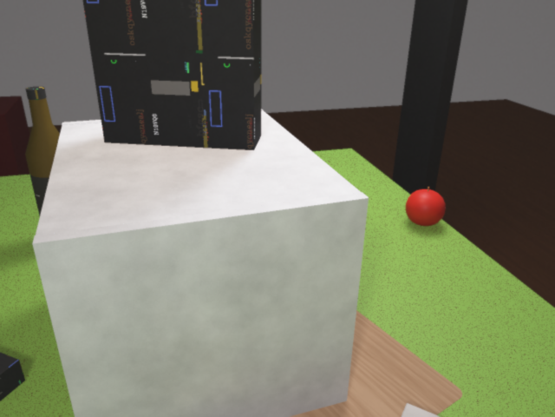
### Can you tell if the point at x=418, y=291 is more than 60 cm away from the camera? (yes/no)
yes

### Can you tell if the point at x=356, y=373 is more than 100 cm away from the camera? (yes/no)
no

### Can you tell if the point at x=169, y=182 is more than 76 cm away from the camera? (yes/no)
no

### Can you tell if the point at x=194, y=82 is more than 100 cm away from the camera? (yes/no)
no

### Can you tell if the point at x=324, y=154 is more than 200 cm away from the camera? (yes/no)
no

### Can you tell if the point at x=340, y=326 is more than 90 cm away from the camera? (yes/no)
no

### What's the z-distance of the point at x=197, y=36 from the camera? (in centimetres) Round it. Just the number.
55

